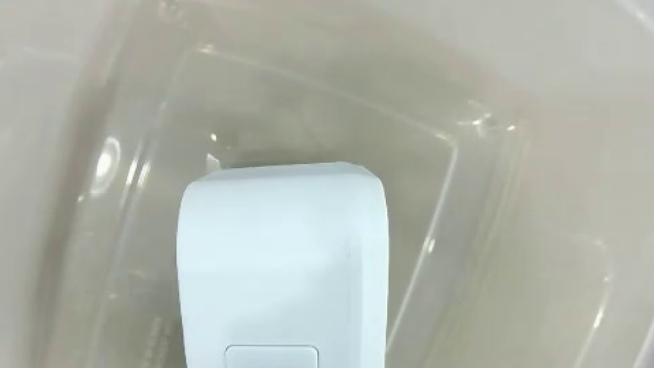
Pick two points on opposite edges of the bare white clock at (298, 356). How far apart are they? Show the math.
True size ≈ 4.1 cm
Edges: (185, 356), (383, 356)
Size in the image = 383 - 185 = 198 px
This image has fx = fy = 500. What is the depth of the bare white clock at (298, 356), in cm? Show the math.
Distance = focal length × true size / size in the image = 500 × 4.1 / 198 = 10.4 cm
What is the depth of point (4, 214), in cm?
14.7
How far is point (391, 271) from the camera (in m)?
0.196
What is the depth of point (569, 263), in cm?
15.7
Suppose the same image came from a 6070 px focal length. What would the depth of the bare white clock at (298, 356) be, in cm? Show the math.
Distance = focal length × true size / size in the image = 6070 × 4.1 / 198 = 125.7 cm
